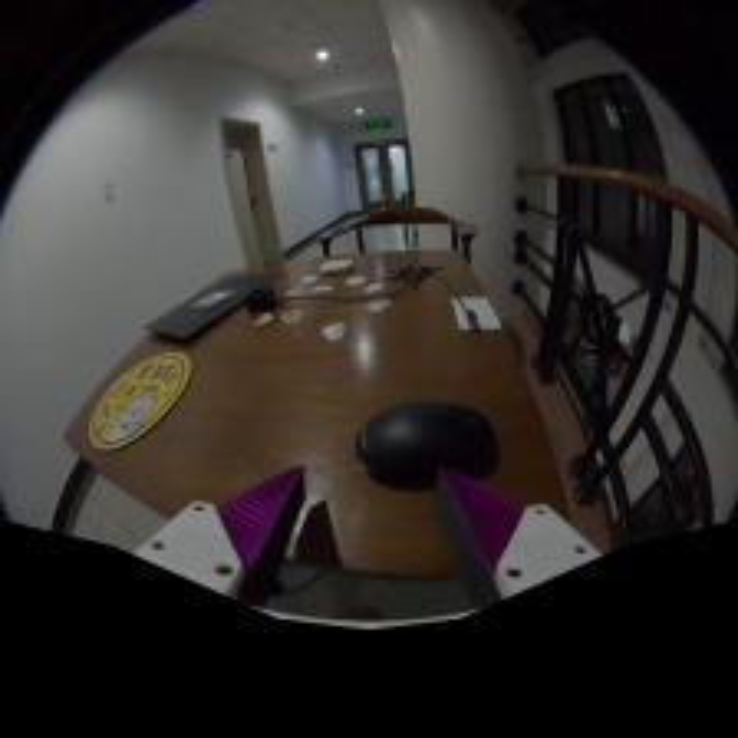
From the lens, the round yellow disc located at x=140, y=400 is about 31.8 cm away.
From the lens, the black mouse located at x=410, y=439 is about 18.8 cm away.
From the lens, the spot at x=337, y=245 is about 417.0 cm away.
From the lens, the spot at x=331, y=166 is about 518.8 cm away.
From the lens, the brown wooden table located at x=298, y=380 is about 31.9 cm away.
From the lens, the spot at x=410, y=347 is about 34.6 cm away.
